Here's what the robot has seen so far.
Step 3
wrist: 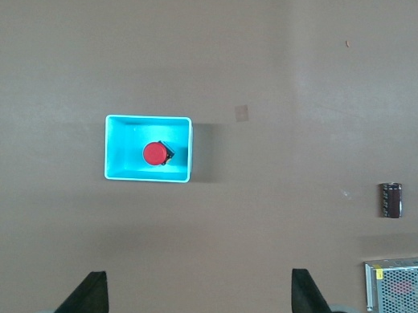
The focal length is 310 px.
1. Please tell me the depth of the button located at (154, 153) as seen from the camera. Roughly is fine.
About 20 inches
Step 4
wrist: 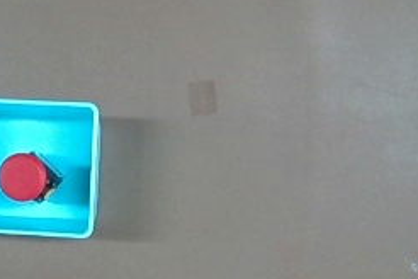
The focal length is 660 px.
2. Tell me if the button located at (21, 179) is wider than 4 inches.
No
